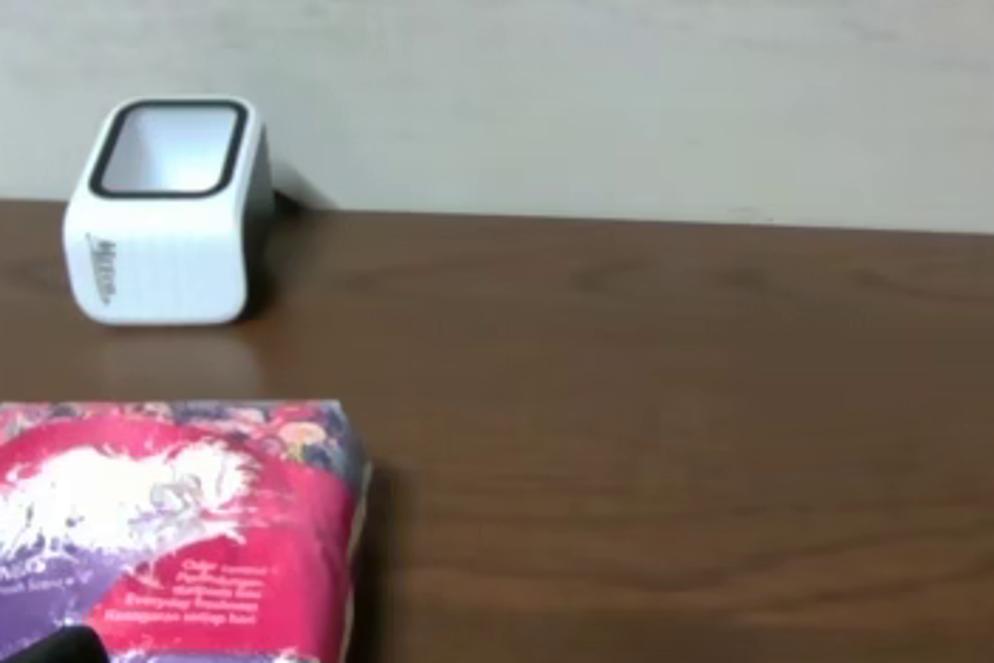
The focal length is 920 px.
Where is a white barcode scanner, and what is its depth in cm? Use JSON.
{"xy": [176, 182], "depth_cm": 47.0}
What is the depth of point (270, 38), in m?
0.55
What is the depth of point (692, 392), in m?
0.44
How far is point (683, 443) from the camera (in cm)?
40.3
